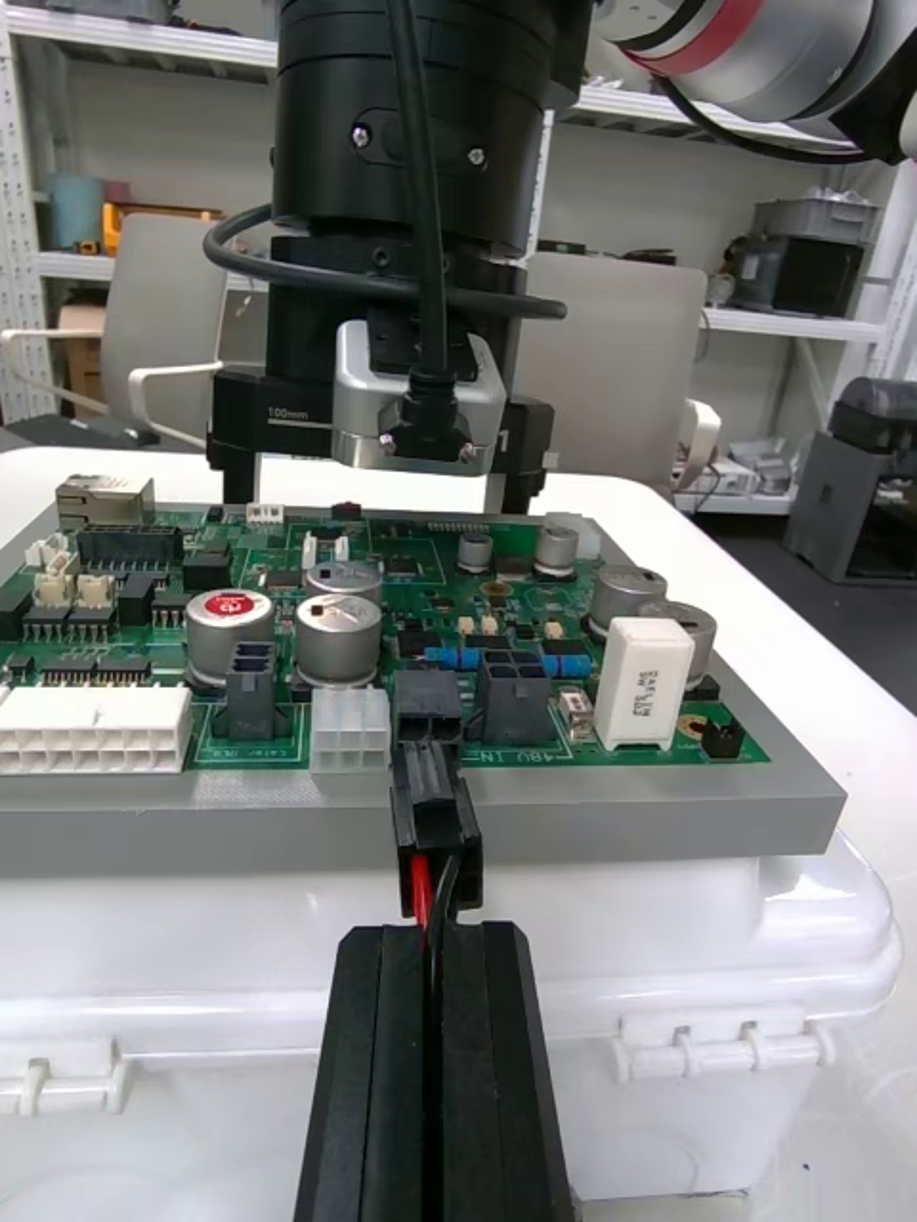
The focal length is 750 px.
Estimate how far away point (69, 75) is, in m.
2.224
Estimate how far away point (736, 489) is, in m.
2.809
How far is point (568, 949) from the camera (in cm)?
14.9
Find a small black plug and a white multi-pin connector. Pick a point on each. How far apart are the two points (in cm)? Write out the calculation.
Small black plug: at (436, 816), depth ≈ 11.6 cm
White multi-pin connector: at (96, 728), depth ≈ 12.5 cm
Difference in the image plane ≈ 5.9 cm
Depth difference = 12.5 - 11.6 = 0.9 cm
Total distance = √(difference in the image plane² + depth difference²) = √(5.9² + 0.9²) = 6.0 cm
